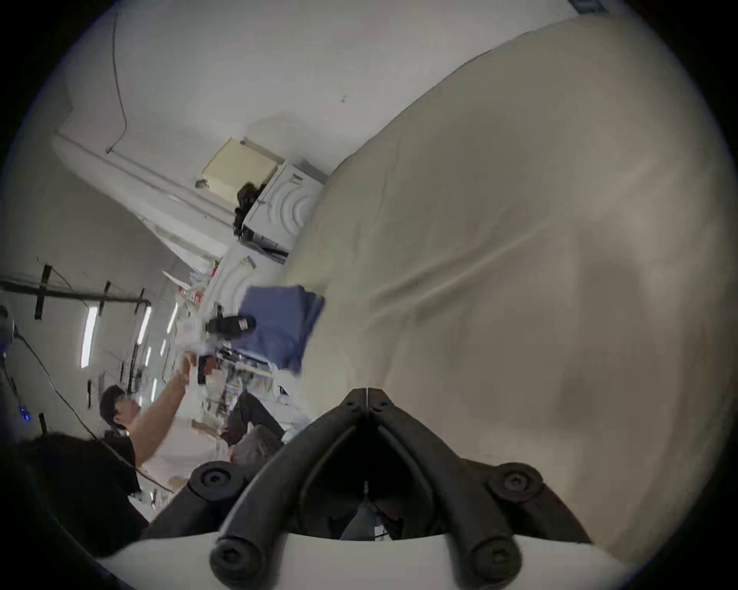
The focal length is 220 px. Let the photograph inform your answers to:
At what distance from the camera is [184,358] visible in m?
0.376

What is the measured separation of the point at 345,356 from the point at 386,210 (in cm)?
24.5

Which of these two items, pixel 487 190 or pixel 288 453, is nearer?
pixel 288 453

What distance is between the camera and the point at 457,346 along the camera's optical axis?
0.154 m

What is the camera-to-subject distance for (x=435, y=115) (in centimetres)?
38.9

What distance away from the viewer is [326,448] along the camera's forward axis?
61mm

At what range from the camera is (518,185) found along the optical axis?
0.154 metres

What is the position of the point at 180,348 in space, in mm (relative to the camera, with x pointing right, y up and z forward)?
(-436, -123, 373)

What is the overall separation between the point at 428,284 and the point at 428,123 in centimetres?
44.2

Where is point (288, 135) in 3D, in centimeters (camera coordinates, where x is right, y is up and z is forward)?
(-53.7, 107.0, 114.6)

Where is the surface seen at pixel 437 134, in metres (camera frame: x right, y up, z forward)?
(0.131, 0.307, 0.329)

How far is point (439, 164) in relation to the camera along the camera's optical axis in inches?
10.91

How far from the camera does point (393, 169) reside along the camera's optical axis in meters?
0.420

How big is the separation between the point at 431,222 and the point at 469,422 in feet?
0.682

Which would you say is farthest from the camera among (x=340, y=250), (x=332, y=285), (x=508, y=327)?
(x=340, y=250)

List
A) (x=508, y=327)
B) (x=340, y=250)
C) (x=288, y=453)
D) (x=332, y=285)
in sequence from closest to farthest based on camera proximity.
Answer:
(x=288, y=453)
(x=508, y=327)
(x=332, y=285)
(x=340, y=250)

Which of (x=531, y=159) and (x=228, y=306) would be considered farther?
(x=228, y=306)

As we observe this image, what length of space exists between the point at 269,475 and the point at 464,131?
418mm

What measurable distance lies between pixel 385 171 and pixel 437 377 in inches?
18.11

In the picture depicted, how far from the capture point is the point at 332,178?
46.11 inches

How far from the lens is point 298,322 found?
40.2 cm

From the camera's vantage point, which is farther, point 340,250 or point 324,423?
point 340,250

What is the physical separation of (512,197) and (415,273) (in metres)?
0.124
